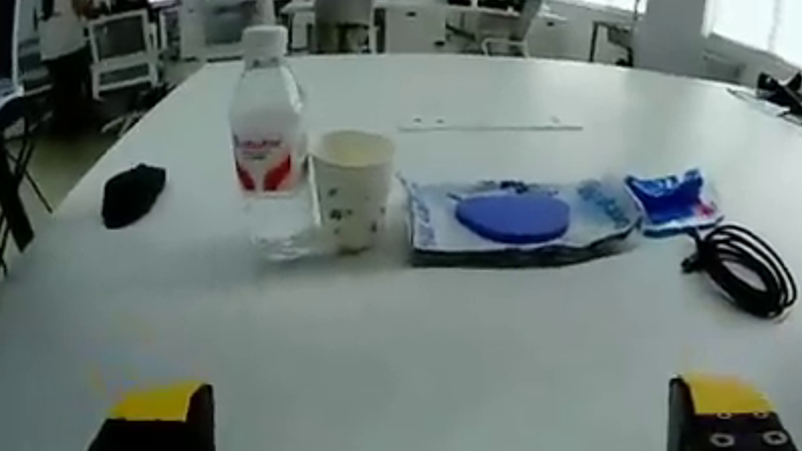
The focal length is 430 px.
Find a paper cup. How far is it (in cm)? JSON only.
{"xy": [355, 194], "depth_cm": 30.7}
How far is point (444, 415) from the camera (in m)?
0.213
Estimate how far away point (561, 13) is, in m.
4.075
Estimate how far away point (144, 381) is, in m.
0.198
